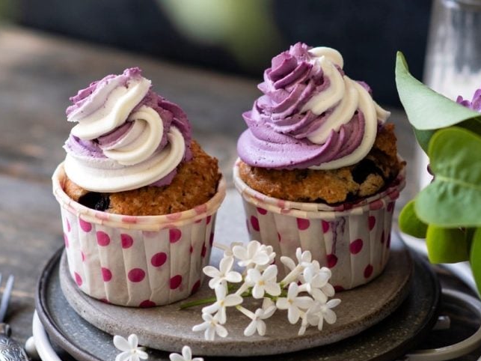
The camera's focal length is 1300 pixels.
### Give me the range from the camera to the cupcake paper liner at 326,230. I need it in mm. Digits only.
536

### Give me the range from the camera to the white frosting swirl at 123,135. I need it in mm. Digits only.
515

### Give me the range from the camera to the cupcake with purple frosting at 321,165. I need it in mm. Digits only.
527

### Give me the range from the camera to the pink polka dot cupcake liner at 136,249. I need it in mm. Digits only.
522

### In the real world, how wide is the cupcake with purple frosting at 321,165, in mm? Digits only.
68

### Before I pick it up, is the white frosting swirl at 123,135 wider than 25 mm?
yes

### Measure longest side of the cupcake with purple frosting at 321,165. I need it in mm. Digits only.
102

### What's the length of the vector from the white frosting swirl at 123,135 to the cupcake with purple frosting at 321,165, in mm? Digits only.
80

